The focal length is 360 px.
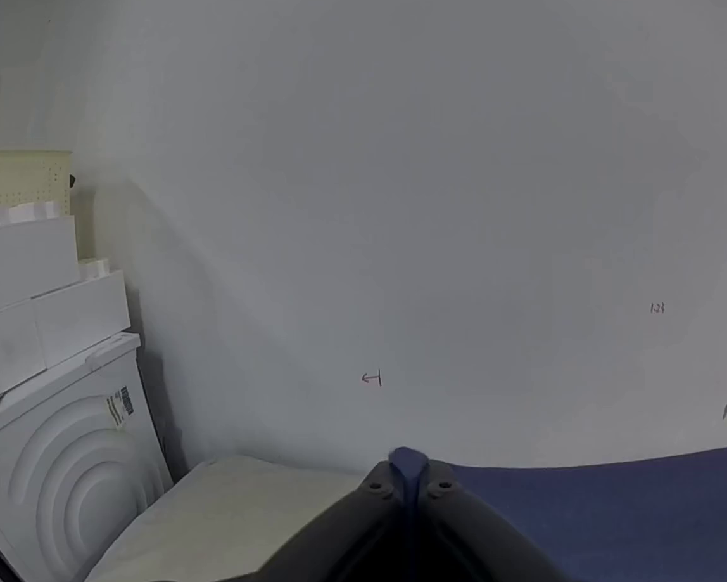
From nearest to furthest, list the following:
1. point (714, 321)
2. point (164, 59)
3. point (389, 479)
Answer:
1. point (389, 479)
2. point (714, 321)
3. point (164, 59)

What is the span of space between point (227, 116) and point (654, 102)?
3.117ft

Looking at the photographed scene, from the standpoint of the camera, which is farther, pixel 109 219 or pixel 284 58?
pixel 109 219

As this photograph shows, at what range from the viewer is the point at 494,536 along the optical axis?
63 millimetres

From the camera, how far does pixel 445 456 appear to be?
0.780 m

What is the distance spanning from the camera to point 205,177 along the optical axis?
2.578ft

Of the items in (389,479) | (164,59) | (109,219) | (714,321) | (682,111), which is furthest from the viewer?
(109,219)

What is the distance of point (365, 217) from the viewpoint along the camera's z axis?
717 mm

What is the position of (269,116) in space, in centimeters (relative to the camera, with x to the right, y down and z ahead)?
(-21.4, -37.9, 72.0)

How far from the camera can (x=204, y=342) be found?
0.876 metres

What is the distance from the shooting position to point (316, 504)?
69.8 centimetres

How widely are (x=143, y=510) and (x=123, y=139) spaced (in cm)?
99.5

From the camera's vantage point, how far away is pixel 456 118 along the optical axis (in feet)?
2.087

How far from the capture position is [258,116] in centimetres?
72.6

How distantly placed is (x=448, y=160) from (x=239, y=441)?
882 millimetres

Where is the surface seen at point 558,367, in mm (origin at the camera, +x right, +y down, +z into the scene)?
(416, 164, 683)

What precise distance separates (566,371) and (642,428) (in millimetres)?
293

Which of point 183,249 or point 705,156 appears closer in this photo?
point 705,156

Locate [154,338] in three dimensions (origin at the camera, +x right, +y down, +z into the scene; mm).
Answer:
(-600, 126, 919)

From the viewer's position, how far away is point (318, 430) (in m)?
0.844

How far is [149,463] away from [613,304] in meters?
1.198

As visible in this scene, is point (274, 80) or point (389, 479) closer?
point (389, 479)

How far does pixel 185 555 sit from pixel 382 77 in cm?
102.0
